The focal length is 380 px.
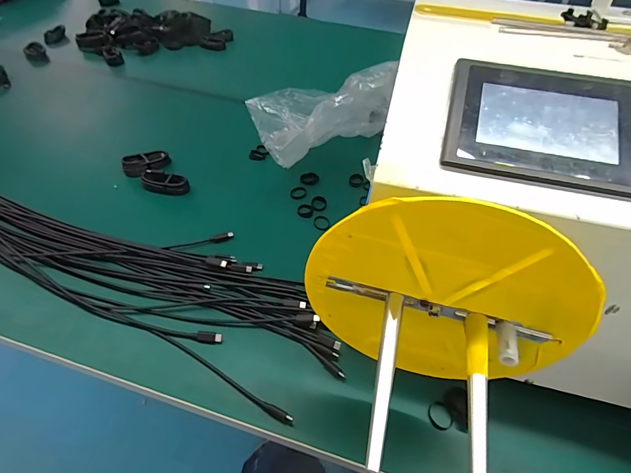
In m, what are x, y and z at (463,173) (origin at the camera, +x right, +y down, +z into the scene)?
(0.108, -0.046, 0.277)

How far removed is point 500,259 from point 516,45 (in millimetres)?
198

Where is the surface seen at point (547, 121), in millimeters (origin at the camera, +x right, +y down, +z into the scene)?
(171, -84, 279)

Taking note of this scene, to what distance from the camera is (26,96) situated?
2.580 ft

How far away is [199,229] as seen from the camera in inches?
23.15

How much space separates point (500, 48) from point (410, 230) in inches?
7.67

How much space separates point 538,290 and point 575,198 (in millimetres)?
73

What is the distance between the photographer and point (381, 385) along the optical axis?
0.24 meters

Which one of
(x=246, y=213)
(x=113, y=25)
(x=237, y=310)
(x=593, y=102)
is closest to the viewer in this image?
(x=593, y=102)

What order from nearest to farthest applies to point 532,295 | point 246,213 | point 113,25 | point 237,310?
point 532,295 < point 237,310 < point 246,213 < point 113,25

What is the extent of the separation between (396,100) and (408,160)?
0.06 m

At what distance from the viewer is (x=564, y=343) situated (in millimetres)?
268

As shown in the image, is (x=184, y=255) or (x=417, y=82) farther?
(x=184, y=255)

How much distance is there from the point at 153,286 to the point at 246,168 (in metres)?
0.27

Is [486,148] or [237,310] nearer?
[486,148]

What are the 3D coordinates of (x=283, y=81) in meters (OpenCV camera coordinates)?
(-0.085, -0.409, 1.001)

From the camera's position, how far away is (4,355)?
3.700 ft

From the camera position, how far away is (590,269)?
0.729 feet

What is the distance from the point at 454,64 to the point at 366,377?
1.000ft

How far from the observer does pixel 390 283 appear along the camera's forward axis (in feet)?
0.92

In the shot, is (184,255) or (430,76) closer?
(430,76)

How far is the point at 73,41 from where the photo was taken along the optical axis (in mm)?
960

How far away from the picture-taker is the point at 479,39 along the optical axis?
325mm
